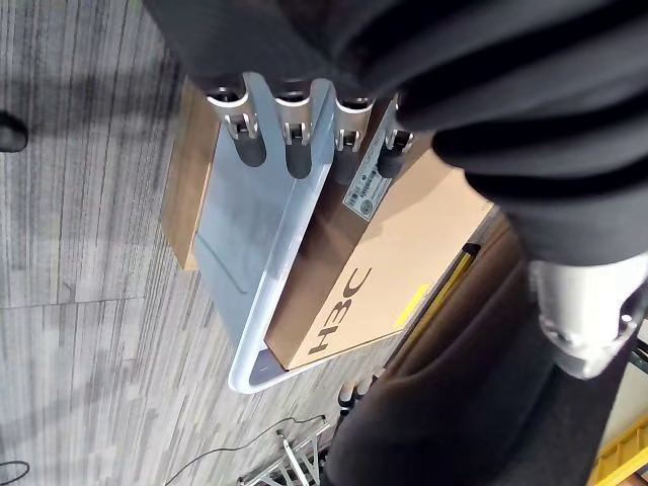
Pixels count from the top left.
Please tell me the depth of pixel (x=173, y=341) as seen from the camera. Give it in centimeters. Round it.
It's roughly 102cm from the lens.
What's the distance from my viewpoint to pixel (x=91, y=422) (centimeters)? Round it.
Looks like 101cm.
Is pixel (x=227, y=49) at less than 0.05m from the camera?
No
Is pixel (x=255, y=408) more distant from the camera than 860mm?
Yes
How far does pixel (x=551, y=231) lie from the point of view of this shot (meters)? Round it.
The camera is 0.08m from pixel (x=551, y=231).
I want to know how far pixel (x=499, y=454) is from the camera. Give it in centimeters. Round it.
It's about 13cm away.
